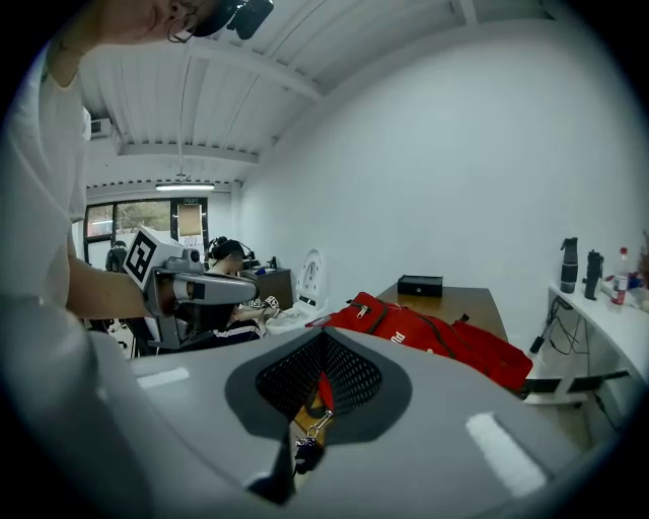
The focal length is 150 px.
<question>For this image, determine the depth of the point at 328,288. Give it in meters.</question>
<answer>1.538</answer>
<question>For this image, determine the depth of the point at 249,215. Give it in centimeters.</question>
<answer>303.5</answer>
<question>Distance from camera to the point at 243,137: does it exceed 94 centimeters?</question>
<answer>Yep</answer>
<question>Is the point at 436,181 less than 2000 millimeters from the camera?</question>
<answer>Yep</answer>
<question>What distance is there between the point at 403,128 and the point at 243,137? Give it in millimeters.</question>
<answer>2422</answer>
